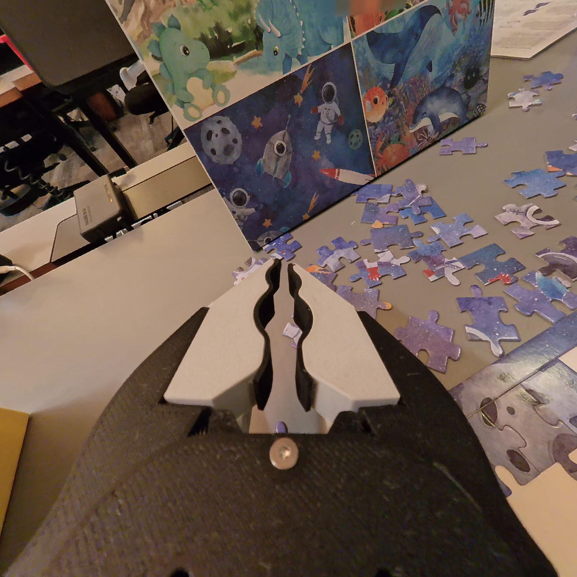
The point at (236,71) is how far from the camera in cm?
Answer:
approx. 17.1 cm
The point at (548,124) is how far from the camera in cm?
Answer:
approx. 23.9 cm
The point at (377,148) is how far from the camera in cm?
Answer:
approx. 23.9 cm
The point at (317,407) is how far from the camera in cm?
Answer:
approx. 7.6 cm
The point at (531,76) is how far from the camera in cm?
Answer:
approx. 28.4 cm
The point at (270,41) is how far from the camera in cm?
Answer:
approx. 17.1 cm
Can you tell how far the point at (109,285) is from the camera in cm?
Answer:
approx. 26.6 cm
